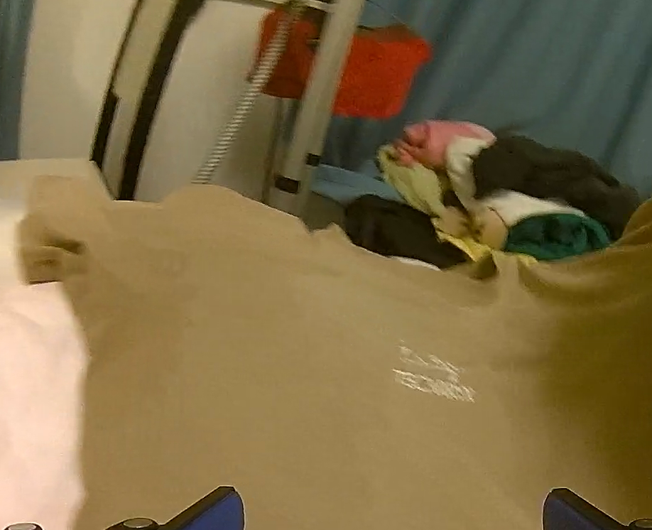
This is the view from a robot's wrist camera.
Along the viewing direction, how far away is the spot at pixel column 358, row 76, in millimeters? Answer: I'd estimate 1034 mm.
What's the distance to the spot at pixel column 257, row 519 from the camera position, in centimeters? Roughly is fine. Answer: Roughly 23 cm from the viewpoint.
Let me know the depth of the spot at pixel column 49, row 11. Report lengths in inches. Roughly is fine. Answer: About 52 in.
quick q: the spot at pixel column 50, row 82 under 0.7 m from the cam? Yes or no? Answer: No.
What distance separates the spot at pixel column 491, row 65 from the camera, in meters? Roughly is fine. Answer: Estimated at 1.33 m.
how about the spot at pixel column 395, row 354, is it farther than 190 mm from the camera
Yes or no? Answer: Yes.
